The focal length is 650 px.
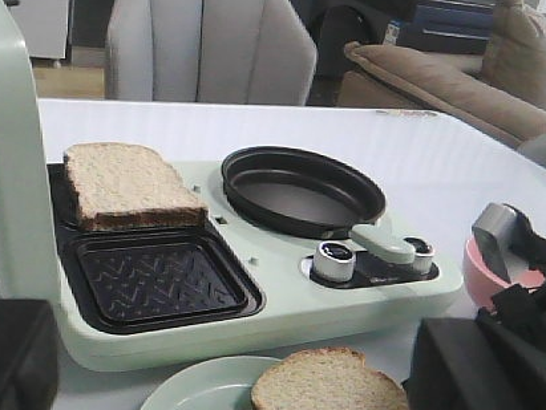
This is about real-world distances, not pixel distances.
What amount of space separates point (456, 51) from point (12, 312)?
235.4 centimetres

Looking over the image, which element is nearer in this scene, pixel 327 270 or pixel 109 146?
pixel 327 270

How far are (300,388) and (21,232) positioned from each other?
0.724ft

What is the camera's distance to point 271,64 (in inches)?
58.20

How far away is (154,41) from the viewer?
55.14 inches

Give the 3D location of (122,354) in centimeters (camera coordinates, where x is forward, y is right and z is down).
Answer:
(41.7, -9.7, 9.7)

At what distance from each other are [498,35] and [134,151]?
164.5 centimetres

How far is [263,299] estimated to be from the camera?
48.2 cm

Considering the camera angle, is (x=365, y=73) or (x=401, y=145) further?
(x=365, y=73)

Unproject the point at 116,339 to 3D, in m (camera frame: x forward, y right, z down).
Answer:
(0.410, -0.099, 0.085)

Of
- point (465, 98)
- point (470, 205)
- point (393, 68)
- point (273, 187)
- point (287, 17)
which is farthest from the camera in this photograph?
point (393, 68)

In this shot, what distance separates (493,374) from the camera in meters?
0.092

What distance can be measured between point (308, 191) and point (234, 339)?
25.1cm

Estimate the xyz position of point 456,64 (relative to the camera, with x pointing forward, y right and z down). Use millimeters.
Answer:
(2127, 585, -451)

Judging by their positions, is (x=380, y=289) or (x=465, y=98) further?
(x=465, y=98)

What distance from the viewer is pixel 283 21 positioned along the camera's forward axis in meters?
1.456

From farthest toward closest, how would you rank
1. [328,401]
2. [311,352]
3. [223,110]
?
1. [223,110]
2. [311,352]
3. [328,401]

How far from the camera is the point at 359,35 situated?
230.5 cm

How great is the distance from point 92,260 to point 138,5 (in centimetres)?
97.9

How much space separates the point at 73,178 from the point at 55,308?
174mm

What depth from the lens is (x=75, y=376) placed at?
45.0 centimetres

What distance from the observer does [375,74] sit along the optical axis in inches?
76.96

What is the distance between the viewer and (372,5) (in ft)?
7.469
